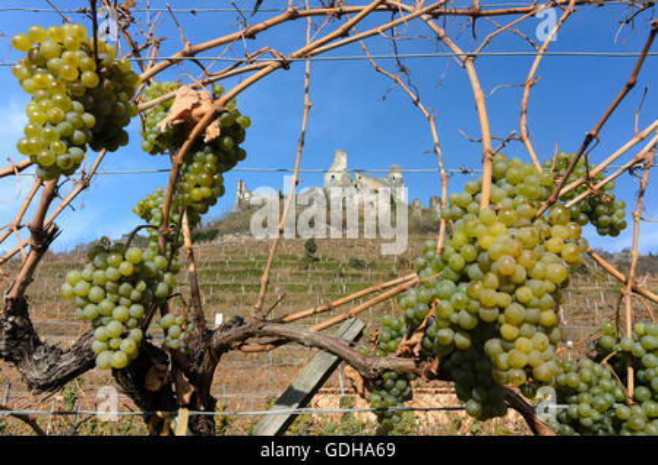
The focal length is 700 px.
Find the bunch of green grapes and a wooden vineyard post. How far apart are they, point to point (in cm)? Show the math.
Bunch of green grapes: pixel (496, 285), depth ≈ 66.0 cm
Wooden vineyard post: pixel (306, 383), depth ≈ 98.4 cm
Offset in the image plane ≈ 25.0 cm
Depth offset = 98.4 − 66.0 = 32.4 cm
Total distance = √(offset in the image plane² + depth offset²) = √(25.0² + 32.4²) = 40.9 cm
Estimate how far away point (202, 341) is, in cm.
93.3
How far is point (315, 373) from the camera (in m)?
0.988
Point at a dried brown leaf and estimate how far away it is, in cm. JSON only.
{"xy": [190, 111], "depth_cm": 85.7}
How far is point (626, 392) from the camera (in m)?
0.825
